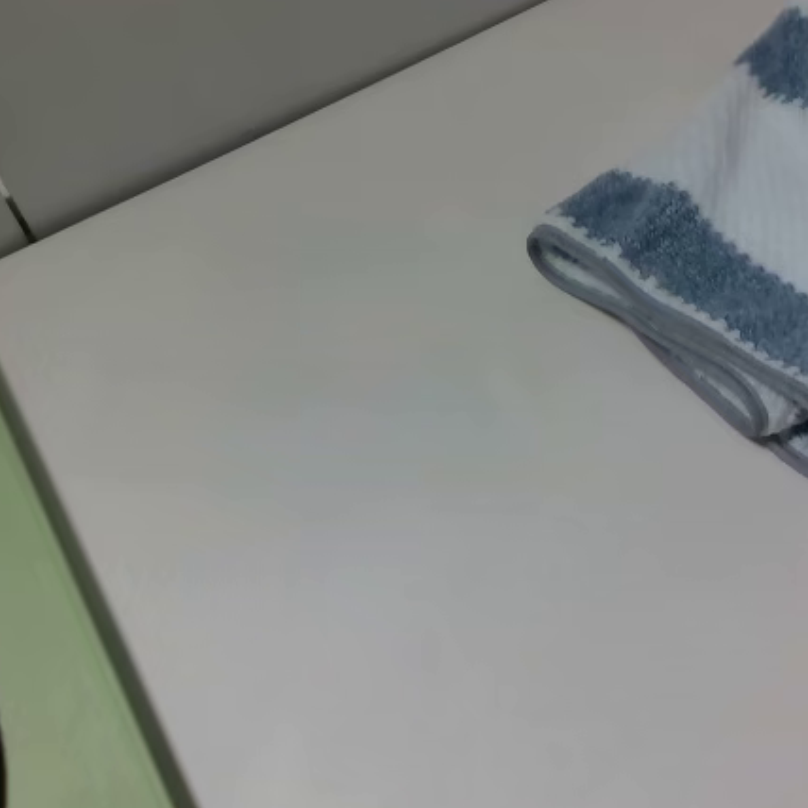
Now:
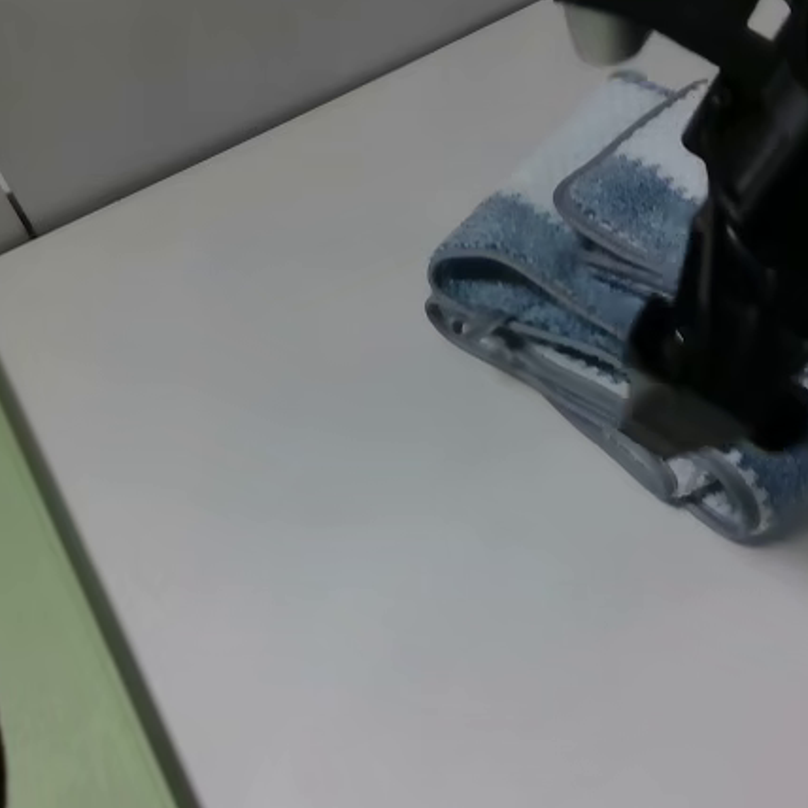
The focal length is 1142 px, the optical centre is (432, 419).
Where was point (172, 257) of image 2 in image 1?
[170, 262]
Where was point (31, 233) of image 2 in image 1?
[30, 237]
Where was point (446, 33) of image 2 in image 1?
[443, 38]
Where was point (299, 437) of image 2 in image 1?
[296, 440]
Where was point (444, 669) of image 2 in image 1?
[442, 671]
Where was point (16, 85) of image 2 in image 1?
[14, 90]
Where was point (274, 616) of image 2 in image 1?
[272, 619]
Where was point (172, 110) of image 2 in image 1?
[170, 115]
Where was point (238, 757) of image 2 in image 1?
[236, 761]
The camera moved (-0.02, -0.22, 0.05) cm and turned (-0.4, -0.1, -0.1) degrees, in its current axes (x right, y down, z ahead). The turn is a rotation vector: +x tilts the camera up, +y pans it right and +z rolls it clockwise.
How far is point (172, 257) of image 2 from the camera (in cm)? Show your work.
Match in image 1: (170, 262)
Lens distortion: small
Corrected for the turn = (170, 262) rotated by (0.4, 0.1, 0.1) degrees = (172, 253)
Shift in y = 253 - 257 = -4 px, too small to triangulate
Depth ≈ 58.0 cm
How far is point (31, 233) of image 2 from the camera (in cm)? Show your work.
Match in image 1: (30, 237)
Lens distortion: small
Corrected for the turn = (30, 237) rotated by (0.4, 0.1, 0.1) degrees = (32, 228)
Shift in y = 228 - 233 = -5 px, too small to triangulate
Depth ≈ 59.7 cm
